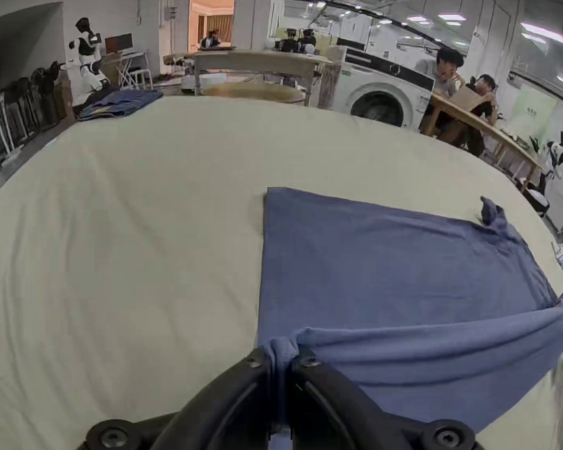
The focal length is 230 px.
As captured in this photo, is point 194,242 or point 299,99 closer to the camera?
point 194,242

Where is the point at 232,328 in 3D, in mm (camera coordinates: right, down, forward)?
(-43, 91, 184)

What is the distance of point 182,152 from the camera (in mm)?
395

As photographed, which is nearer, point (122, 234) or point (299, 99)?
point (122, 234)

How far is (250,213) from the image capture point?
294 millimetres

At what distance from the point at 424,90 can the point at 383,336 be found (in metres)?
1.470

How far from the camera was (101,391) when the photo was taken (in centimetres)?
11.5

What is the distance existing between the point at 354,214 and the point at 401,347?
0.629 ft

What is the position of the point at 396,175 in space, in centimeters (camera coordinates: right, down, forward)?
(24.9, -11.1, 44.9)

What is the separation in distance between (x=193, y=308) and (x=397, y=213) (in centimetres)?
31.1

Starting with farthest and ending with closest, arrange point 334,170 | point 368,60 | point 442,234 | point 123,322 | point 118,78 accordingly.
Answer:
point 118,78
point 368,60
point 334,170
point 442,234
point 123,322

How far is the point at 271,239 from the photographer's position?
259mm

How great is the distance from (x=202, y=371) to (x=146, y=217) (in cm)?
20.4

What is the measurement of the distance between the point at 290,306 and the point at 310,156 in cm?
32.0

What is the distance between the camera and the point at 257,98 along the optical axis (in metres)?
1.297

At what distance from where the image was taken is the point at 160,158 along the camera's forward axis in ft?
1.218

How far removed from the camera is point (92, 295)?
175 millimetres

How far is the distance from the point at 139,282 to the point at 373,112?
144.7 cm

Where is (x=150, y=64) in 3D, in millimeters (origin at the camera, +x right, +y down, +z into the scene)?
(-2916, -3755, 3779)

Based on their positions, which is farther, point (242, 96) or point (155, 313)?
point (242, 96)

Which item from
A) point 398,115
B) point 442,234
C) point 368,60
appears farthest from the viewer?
point 398,115

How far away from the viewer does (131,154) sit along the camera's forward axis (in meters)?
0.376

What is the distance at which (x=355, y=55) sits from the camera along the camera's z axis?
96.8 cm
